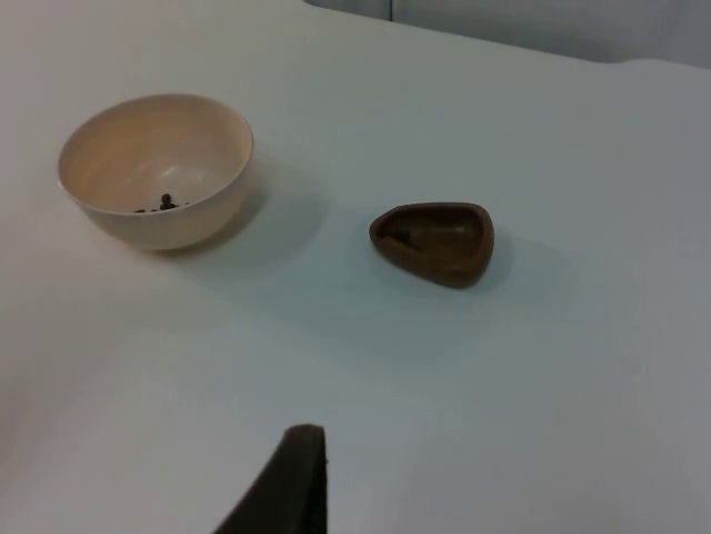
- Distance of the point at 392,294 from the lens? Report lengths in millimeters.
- About 501mm.
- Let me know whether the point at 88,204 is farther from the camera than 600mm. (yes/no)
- No.
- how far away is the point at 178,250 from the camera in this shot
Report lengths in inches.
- About 21.2in.
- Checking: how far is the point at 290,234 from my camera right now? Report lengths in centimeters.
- About 54.6cm.
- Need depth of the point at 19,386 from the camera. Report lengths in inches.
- About 18.1in.
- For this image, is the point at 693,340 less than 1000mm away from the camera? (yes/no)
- Yes.
